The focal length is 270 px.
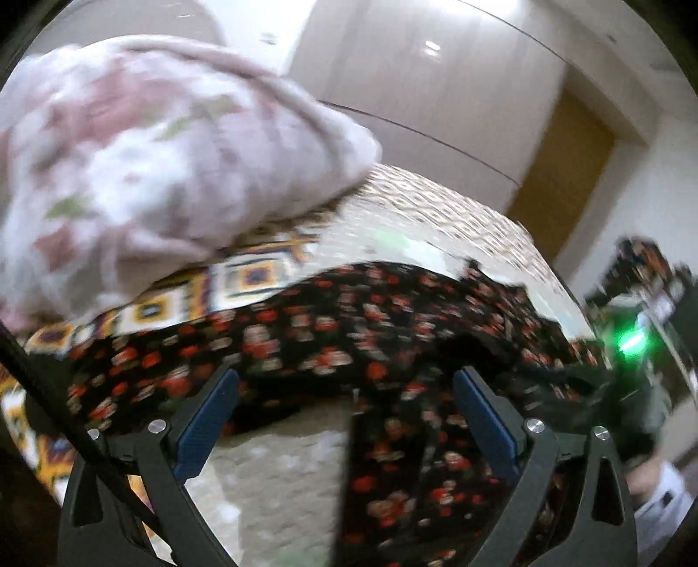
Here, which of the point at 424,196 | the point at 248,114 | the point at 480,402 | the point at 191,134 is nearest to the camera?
the point at 480,402

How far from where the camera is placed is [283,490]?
160mm

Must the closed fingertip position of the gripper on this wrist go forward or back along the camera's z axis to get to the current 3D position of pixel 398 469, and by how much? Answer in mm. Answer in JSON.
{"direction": "forward", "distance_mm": 46}

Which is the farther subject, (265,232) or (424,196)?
(424,196)

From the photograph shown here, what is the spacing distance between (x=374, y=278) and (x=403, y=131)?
1.78 meters

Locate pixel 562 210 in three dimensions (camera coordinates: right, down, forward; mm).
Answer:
(2409, -916, 2167)

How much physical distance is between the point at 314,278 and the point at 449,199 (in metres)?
1.04

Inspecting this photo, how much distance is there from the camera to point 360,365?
0.23m

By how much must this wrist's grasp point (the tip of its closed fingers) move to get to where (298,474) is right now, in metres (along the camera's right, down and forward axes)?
(-0.038, 0.109, 0.044)

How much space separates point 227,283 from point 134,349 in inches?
5.93

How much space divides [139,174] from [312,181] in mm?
282

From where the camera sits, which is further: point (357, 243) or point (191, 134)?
point (357, 243)

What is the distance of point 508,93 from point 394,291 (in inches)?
82.68

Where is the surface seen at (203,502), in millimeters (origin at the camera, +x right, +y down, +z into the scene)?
(-104, 152, 128)

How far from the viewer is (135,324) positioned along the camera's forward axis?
22.8 cm

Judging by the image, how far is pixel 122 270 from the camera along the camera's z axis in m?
0.20

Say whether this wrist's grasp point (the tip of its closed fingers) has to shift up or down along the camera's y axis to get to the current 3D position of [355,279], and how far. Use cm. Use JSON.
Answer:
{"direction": "up", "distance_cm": 5.2}

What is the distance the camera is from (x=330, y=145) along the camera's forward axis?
40.8 centimetres

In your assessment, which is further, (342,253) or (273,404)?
(342,253)

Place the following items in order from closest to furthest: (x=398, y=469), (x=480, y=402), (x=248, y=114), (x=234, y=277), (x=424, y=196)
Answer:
(x=480, y=402)
(x=398, y=469)
(x=248, y=114)
(x=234, y=277)
(x=424, y=196)

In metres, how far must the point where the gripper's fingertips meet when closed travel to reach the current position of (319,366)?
0.10

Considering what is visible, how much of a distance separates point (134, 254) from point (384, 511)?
0.993 feet

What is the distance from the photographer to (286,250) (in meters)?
0.42

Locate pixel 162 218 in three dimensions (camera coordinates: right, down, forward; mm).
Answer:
(-185, -74, 216)

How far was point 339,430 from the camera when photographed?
0.22 metres

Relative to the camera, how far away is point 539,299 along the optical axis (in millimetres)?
635

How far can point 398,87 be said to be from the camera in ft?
4.80
